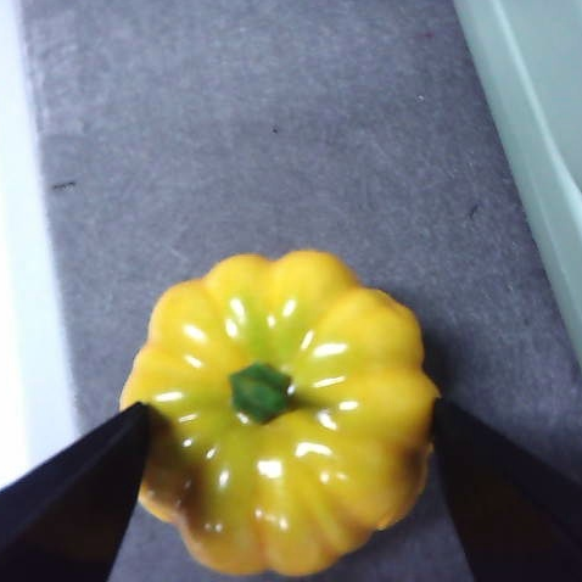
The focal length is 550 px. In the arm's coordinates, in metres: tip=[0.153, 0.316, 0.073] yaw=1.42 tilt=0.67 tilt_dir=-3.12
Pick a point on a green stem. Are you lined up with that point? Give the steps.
Green stem: pixel (261, 390)
Going straight down, the gripper lands at: (292, 419)
Gap right in the picture ≈ -0.005 m
Gap up in the picture ≈ 0.004 m
Picture right, in the arm's axes = (cos(yaw), sin(yaw)) = (cos(1.42), sin(1.42)) = (0.150, 0.989)
Picture up, in the arm's axes = (-sin(yaw), cos(yaw)) = (-0.989, 0.150)
Move = gap right × picture right + gap up × picture up = -0.005 × (0.150, 0.989) + 0.004 × (-0.989, 0.150) = (-0.005, -0.004) m
Target = tip + move = (0.153, 0.316) + (-0.005, -0.004) = (0.148, 0.312) m
Distance to move = √((-0.005)² + (-0.004)²) = 0.006 m
Lined up (within 0.02 m)? 0.006 < 0.02, so yes
